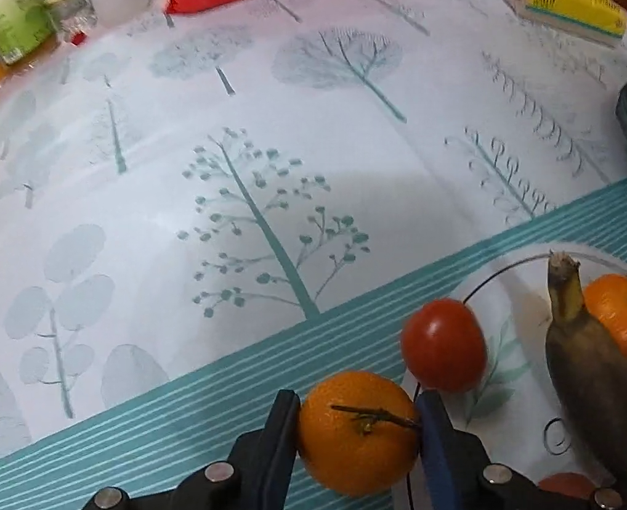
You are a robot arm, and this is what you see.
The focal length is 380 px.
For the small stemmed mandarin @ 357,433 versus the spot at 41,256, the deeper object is the spot at 41,256.
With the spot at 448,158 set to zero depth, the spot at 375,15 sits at 8.5 cm.
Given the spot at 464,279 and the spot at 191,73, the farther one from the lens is the spot at 191,73.
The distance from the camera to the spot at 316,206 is 18.4 cm.
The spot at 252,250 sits 17.4 cm from the camera.
